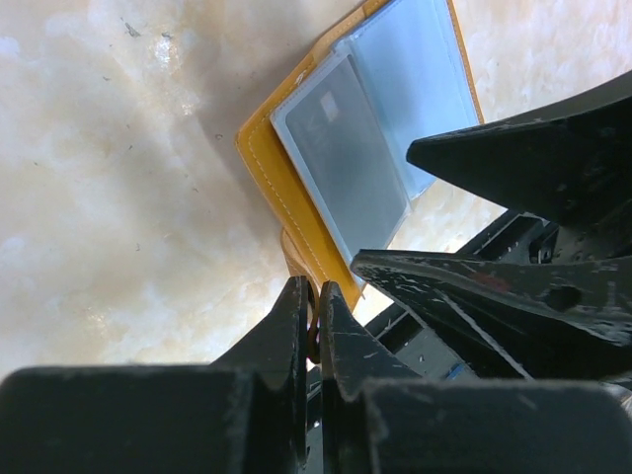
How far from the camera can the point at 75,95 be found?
135mm

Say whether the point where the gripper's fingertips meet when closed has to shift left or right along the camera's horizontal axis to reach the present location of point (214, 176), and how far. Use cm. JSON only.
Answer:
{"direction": "left", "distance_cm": 4.0}

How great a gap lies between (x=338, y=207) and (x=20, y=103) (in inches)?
4.62

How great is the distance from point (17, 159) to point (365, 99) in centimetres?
13.8

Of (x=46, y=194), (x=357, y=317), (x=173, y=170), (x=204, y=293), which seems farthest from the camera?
(x=357, y=317)

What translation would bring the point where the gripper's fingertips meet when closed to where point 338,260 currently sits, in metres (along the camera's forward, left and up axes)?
(0.038, -0.011, 0.009)

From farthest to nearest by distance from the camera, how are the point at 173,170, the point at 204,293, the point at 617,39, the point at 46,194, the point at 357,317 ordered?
the point at 617,39
the point at 357,317
the point at 204,293
the point at 173,170
the point at 46,194

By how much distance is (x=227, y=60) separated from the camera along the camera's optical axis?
162 mm

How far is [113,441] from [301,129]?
0.475 feet

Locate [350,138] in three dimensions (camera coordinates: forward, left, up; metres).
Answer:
(0.188, -0.015, 0.043)

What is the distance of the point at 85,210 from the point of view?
5.70 inches

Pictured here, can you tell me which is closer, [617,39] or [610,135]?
[610,135]

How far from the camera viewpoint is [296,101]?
160 millimetres

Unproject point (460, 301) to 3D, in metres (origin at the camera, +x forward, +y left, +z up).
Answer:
(0.148, -0.050, -0.022)

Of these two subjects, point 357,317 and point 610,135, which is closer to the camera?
point 610,135

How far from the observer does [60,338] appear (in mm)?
150

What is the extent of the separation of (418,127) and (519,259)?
18.0cm

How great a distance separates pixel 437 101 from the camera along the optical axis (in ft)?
0.748

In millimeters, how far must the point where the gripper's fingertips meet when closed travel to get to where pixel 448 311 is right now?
52

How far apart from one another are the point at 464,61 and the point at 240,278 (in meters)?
0.170

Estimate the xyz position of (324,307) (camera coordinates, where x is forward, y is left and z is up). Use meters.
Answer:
(0.114, -0.002, -0.019)

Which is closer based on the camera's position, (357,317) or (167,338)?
(167,338)

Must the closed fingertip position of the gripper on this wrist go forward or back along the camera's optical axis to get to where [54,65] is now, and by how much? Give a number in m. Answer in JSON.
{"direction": "back", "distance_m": 0.020}

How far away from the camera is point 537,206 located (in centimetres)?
19.4

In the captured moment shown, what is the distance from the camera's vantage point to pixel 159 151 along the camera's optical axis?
0.155 meters

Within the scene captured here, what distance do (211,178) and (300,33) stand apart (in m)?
0.072

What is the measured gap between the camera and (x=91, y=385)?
0.033 metres
